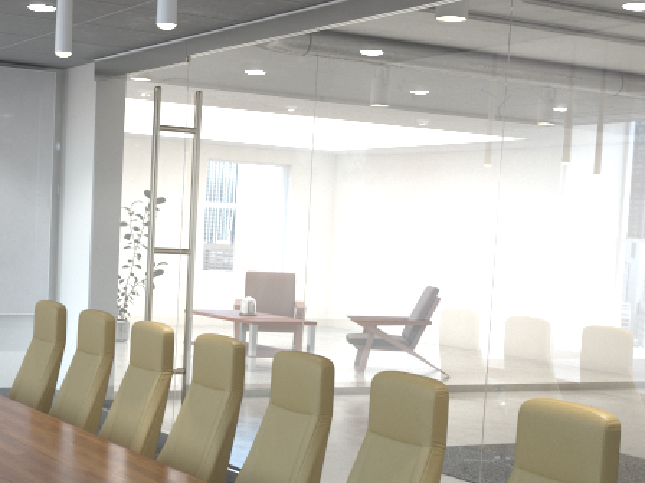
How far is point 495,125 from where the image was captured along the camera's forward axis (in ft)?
24.1

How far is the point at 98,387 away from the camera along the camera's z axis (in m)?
7.48

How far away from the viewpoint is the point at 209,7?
363 inches

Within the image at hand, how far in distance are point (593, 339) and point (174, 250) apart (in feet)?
16.2

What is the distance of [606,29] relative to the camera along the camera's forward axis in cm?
666

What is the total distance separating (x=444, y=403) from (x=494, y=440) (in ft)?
8.09

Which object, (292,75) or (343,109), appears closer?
(343,109)

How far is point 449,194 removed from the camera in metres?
7.66

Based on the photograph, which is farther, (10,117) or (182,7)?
(10,117)

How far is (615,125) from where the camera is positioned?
259 inches

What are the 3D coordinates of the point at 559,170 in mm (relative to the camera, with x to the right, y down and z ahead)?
(1244, -369, 6891)

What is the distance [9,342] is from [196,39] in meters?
4.26

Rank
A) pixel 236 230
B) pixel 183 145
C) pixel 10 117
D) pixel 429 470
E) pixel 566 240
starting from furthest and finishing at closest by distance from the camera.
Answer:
pixel 10 117 → pixel 183 145 → pixel 236 230 → pixel 566 240 → pixel 429 470

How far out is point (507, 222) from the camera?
7216mm

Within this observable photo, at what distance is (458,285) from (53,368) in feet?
8.76

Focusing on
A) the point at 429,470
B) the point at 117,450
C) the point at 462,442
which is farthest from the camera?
the point at 462,442

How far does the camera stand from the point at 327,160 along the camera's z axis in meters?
8.80

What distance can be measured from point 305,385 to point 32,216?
310 inches

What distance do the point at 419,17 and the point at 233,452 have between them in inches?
145

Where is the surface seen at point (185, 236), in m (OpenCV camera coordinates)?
(-1.14, -0.04, 10.60)

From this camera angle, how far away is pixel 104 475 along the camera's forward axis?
5.18 meters

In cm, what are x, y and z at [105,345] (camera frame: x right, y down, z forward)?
(-129, 62, 753)

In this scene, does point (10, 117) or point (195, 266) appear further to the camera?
point (10, 117)
